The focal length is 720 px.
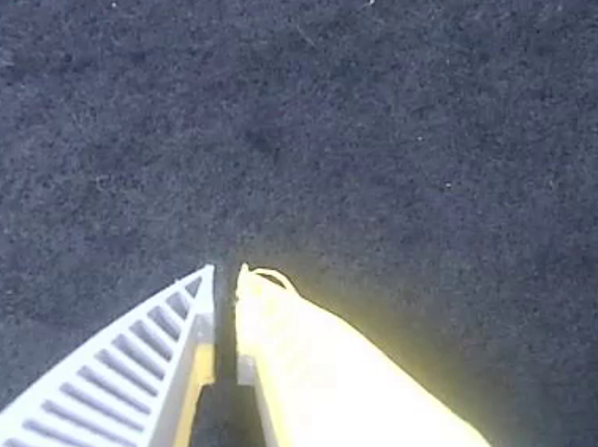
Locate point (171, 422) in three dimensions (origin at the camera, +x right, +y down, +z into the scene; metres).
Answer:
(-0.017, 0.026, 0.097)

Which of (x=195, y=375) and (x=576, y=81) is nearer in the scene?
(x=195, y=375)

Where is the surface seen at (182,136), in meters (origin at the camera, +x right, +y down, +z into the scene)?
(-0.024, -0.018, 0.145)

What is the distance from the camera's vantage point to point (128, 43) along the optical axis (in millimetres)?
146

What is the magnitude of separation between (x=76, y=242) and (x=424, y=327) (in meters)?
0.070

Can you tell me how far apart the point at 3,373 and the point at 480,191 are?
0.098m

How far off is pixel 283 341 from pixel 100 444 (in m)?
0.032

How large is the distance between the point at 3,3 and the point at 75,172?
1.54 inches

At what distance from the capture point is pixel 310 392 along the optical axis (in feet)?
0.318

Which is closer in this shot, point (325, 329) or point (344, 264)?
point (325, 329)

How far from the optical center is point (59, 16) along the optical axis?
147mm

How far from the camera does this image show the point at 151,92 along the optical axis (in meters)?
0.145

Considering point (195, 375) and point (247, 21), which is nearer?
point (195, 375)

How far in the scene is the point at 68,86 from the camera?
0.146 m

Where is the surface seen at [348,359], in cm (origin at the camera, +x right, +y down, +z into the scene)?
(0.7, 1.9, 10.4)

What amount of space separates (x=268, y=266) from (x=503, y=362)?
4.7 cm

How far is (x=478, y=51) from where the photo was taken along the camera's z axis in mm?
146

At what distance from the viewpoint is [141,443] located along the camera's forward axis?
0.087 m

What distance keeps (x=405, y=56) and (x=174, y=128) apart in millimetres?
49

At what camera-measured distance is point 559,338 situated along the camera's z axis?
134 mm

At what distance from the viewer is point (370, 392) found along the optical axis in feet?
0.316
